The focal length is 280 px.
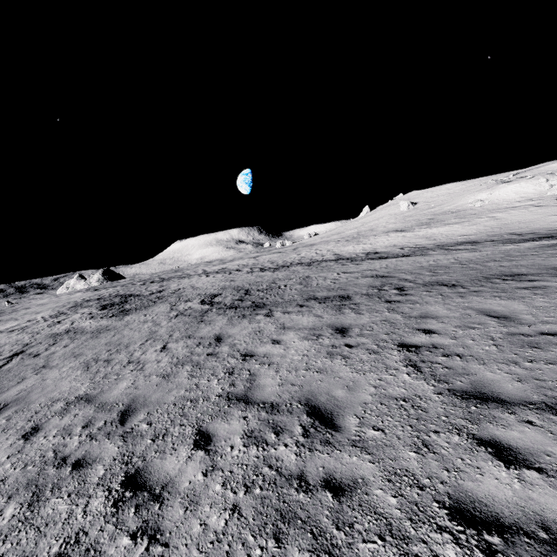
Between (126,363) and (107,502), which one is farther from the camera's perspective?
(126,363)

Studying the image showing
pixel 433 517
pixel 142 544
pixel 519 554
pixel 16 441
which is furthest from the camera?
pixel 16 441

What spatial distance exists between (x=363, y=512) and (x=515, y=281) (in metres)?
10.7

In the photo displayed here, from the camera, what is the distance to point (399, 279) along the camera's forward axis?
1391 cm

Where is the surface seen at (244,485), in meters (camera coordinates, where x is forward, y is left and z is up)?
(3.50, 0.42, -2.60)

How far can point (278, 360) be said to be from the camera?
23.1 ft

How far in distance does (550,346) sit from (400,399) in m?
3.39

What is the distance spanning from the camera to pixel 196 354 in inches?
338

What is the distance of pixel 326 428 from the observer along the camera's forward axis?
4.24 m

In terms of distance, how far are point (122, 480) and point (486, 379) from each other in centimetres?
594

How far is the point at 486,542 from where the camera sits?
2434 mm

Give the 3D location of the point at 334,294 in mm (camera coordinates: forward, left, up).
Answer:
(13305, -2682, -769)

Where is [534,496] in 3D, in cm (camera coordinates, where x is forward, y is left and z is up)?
(274, -252, -214)

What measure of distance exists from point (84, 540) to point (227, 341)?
6.19 m

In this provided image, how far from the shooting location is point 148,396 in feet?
21.0

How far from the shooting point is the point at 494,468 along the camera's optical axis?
310cm

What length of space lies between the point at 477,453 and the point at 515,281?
9.32 m

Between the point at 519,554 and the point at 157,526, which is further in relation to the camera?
the point at 157,526

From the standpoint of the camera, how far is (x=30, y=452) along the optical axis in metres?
5.07

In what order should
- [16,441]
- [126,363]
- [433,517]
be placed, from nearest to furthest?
[433,517], [16,441], [126,363]

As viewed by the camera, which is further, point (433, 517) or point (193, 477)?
point (193, 477)

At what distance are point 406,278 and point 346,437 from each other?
11.7 metres

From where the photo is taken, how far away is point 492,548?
2385 mm
